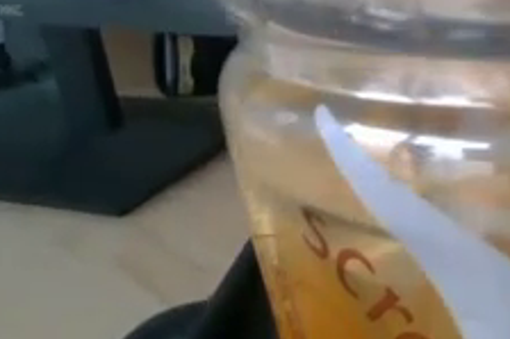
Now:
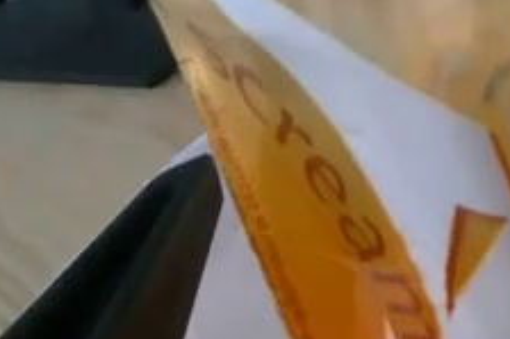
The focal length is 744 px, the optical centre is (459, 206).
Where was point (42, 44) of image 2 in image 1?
[15, 163]
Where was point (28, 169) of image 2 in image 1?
out of view
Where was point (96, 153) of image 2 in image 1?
[64, 283]
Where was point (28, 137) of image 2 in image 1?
out of view
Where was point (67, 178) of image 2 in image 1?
[34, 308]
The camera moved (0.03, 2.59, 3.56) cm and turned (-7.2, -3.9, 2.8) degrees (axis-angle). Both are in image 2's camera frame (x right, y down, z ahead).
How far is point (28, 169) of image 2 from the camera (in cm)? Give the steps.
In image 1: out of view, so can't triangulate
Depth: about 34.9 cm
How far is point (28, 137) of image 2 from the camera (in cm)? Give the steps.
In image 1: out of view, so can't triangulate
Depth: about 37.8 cm
